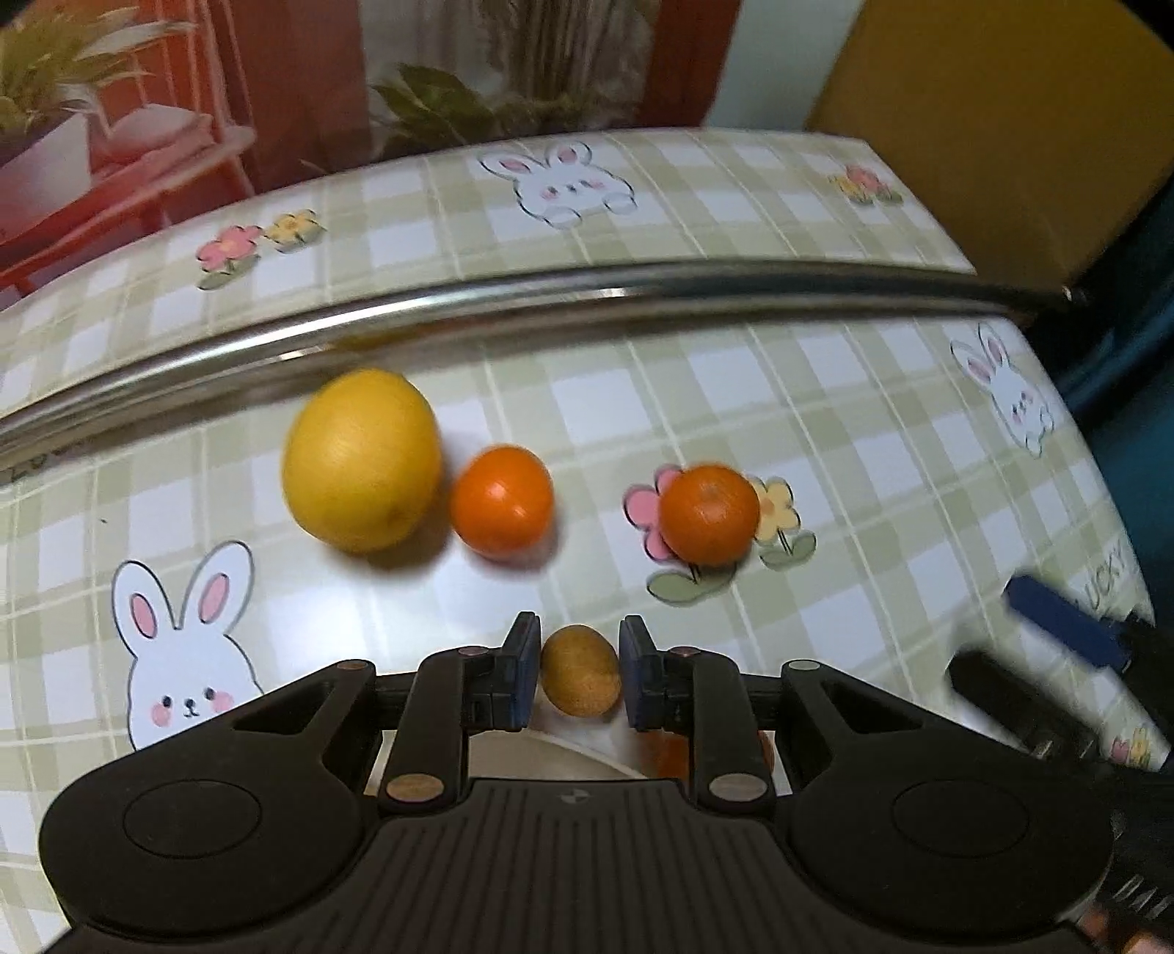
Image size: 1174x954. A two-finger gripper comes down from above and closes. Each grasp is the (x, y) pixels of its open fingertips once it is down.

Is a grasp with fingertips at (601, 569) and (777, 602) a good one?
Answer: No

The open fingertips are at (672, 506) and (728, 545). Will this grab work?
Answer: No

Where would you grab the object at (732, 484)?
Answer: [[645, 473], [754, 580]]

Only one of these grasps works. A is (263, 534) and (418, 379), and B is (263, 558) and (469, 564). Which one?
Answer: A

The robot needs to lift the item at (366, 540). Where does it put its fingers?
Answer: [[293, 569], [444, 393]]

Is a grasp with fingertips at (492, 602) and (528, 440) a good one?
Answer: Yes

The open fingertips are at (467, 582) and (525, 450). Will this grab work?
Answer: Yes

